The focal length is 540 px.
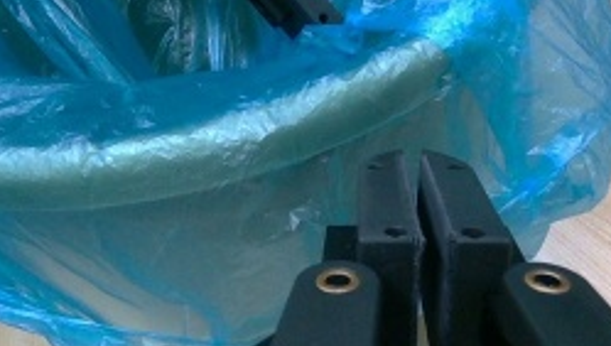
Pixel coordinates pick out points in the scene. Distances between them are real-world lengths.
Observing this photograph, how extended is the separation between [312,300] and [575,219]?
0.271 m

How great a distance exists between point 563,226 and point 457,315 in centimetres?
24.6

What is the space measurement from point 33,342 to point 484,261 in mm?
320

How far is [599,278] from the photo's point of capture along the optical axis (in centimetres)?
26.5

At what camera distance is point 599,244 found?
278 mm

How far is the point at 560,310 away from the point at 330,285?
29mm

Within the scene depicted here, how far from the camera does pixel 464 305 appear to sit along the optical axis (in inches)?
3.00

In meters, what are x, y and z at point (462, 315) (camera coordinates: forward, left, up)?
(0.077, -0.023, -0.021)

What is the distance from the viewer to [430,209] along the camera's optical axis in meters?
0.088

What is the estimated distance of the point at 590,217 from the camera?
290 mm

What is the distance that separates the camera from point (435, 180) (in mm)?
91

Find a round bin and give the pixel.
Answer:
(121, 143)

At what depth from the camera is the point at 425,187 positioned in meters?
0.094

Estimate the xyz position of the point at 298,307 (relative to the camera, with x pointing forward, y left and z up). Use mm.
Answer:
(66, 1, -17)

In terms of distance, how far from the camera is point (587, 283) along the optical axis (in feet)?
0.220
